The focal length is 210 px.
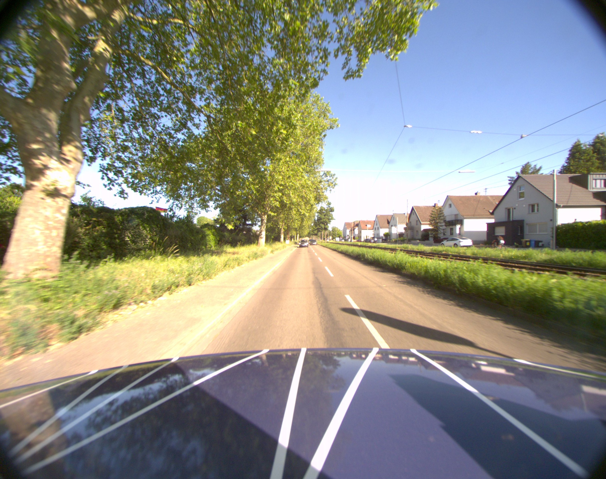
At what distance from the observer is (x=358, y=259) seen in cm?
1516

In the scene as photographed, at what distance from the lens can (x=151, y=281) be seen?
17.3ft

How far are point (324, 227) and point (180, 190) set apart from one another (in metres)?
46.6

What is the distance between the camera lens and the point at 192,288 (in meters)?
6.50

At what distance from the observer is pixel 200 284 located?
7066mm

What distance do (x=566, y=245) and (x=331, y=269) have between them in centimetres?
2494

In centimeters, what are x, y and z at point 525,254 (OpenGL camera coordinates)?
(1351, -79, -1297)

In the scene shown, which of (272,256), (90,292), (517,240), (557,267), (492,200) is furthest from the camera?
(492,200)

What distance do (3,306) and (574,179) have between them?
161ft

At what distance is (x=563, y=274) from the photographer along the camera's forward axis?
342 inches

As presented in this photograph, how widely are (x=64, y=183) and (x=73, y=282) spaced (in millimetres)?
1890

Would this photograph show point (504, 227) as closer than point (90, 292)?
No

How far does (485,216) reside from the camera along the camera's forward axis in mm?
40126

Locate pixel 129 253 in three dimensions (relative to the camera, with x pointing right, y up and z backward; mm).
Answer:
(-10043, -659, -12203)

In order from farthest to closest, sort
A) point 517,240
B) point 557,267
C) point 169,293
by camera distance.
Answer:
point 517,240, point 557,267, point 169,293

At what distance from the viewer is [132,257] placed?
1175 cm

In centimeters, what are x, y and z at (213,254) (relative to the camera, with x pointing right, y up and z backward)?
(-638, -88, -1491)

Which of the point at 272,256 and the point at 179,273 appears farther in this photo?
the point at 272,256

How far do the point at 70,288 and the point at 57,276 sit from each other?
0.96 ft

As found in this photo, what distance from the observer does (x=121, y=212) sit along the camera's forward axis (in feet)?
41.6

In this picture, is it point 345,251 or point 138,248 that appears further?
point 345,251

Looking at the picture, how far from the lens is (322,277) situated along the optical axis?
356 inches

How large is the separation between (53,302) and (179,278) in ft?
8.84
